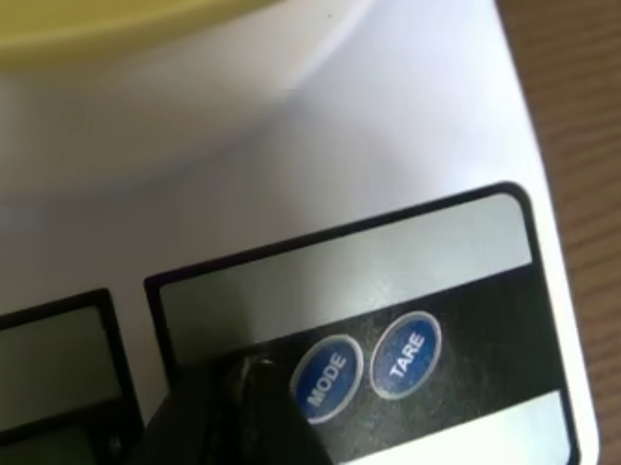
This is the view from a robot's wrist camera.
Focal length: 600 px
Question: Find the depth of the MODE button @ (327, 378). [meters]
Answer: Approx. 0.099 meters

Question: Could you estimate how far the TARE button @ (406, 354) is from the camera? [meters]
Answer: Approx. 0.102 meters

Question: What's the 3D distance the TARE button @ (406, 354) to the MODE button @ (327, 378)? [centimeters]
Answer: Approx. 1.5 centimeters

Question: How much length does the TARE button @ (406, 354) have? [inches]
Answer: Approx. 0.6 inches

